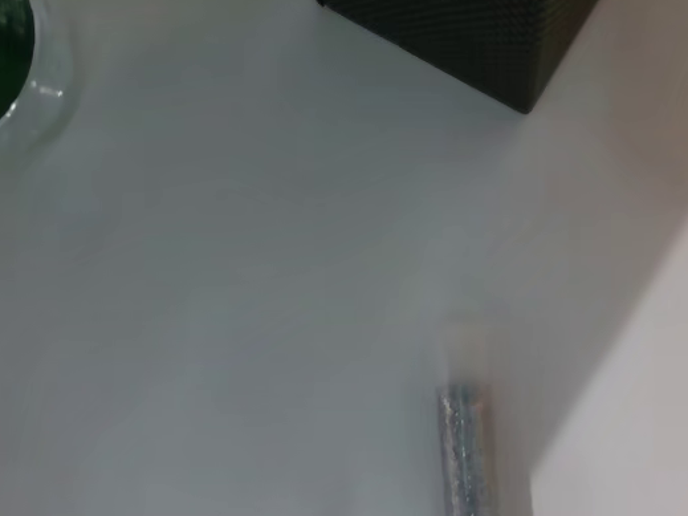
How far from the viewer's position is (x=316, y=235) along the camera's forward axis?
0.237 m

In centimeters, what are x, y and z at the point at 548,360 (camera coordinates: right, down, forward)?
(5.6, 2.8, 22.3)

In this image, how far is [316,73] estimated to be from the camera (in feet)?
0.786

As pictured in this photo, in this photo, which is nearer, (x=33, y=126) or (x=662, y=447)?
(x=662, y=447)

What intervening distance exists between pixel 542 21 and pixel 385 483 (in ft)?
0.447

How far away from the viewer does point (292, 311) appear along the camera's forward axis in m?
0.237

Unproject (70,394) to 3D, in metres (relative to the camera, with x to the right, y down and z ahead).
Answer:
(-0.085, 0.043, 0.249)

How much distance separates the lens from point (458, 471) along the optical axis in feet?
0.708

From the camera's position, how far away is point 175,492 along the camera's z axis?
0.241 m

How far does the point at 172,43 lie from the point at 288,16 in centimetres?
3.7

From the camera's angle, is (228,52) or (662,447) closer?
(662,447)

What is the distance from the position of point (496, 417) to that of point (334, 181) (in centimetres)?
8.2

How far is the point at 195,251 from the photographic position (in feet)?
0.800

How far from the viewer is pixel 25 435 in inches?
9.88

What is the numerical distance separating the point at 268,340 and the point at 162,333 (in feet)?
0.111

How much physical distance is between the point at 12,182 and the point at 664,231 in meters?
0.196

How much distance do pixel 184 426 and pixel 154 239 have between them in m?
0.058

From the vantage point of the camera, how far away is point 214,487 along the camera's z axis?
239mm

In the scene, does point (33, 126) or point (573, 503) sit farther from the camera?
point (33, 126)

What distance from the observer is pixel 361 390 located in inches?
9.13

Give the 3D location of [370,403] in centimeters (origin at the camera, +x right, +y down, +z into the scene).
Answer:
(0.8, 4.2, 23.1)
